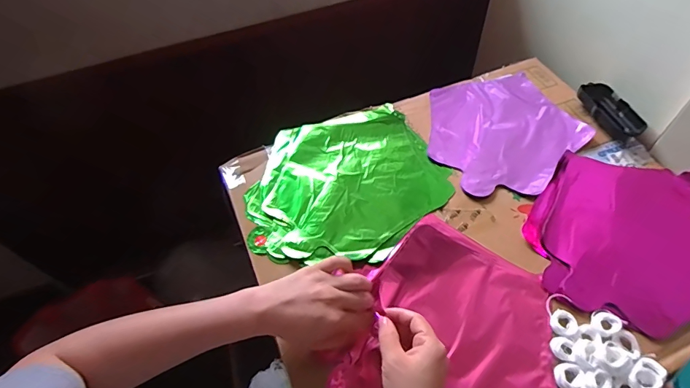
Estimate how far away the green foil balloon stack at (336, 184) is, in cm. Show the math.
Opposite edges: (244, 192), (454, 192)
Real size ≈ 29.2 cm
Apparent size = 454 - 244 = 210 px
Focal length ≈ 410 px
Distance = focal length · real size / apparent size = 410 · 29.2 / 210 = 57.0 cm
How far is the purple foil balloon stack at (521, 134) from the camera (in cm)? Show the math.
Opposite edges: (429, 133), (595, 133)
Real size ≈ 25.1 cm
Apparent size = 595 - 429 = 166 px
Distance = focal length · real size / apparent size = 410 · 25.1 / 166 = 62.0 cm
